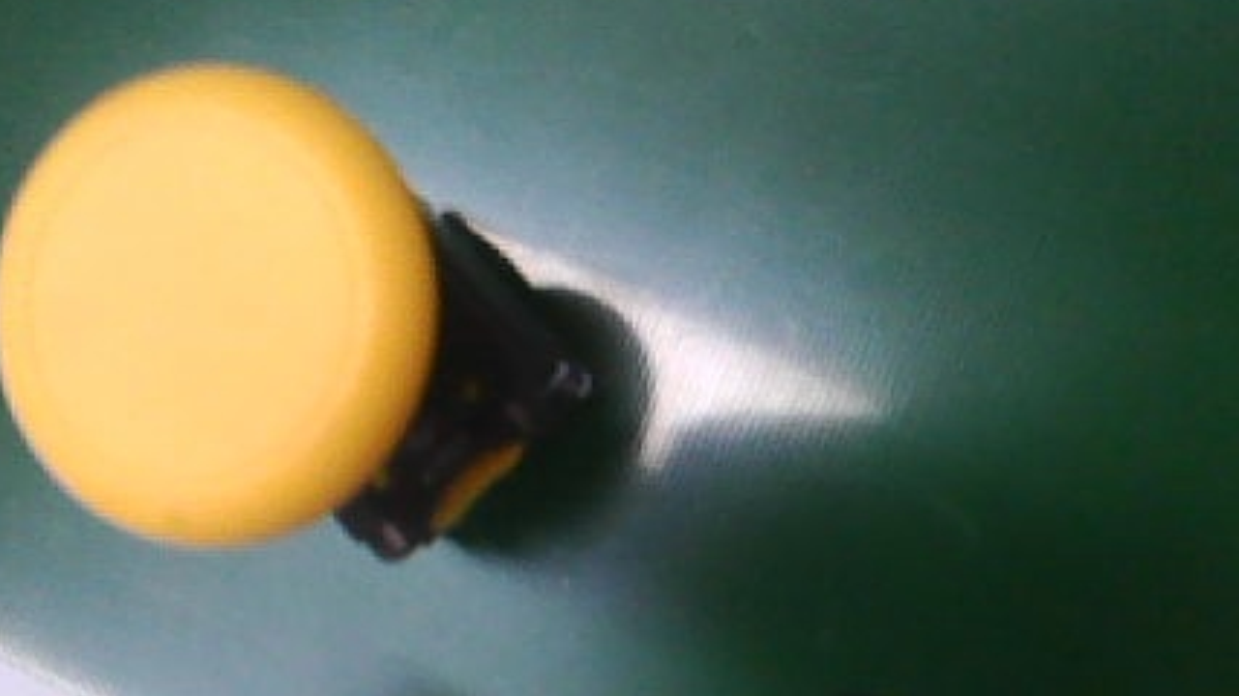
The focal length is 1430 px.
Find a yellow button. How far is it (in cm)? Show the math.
Location: (216, 294)
Opposite edges: (214, 65), (214, 543)
Apparent size = 543 − 65 = 478 px
Actual size ≈ 3.8 cm
Depth = focal length × actual size / apparent size = 1430 × 3.8 / 478 = 11.4 cm
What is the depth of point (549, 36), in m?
0.19
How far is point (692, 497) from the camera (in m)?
0.18
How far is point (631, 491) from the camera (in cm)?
18.2
